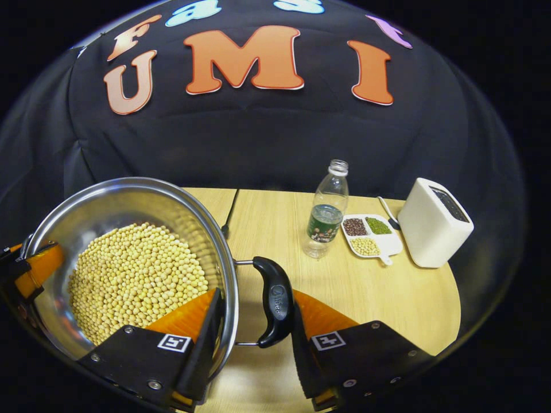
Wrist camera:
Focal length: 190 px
- what depth is pixel (303, 245) at
- 14.8 inches.
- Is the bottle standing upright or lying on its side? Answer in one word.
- Upright
- Depth of pixel (282, 281) from the viewer?
- 4.5 inches.
- Please tell me the depth of the plastic bottle at (328, 212) as seen from the camera.
- 12.1 inches.
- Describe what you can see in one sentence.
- A metal pot full of pale yellow beans is by the gripper jaws, with a clear bottle, a small divided dish of beans and a white appliance like a toaster on a table beyond it, in front of a black cloth with colourful letters.
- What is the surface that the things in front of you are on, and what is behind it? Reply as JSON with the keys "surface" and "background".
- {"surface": "light wooden table", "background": "black cloth with colourful letters on it"}
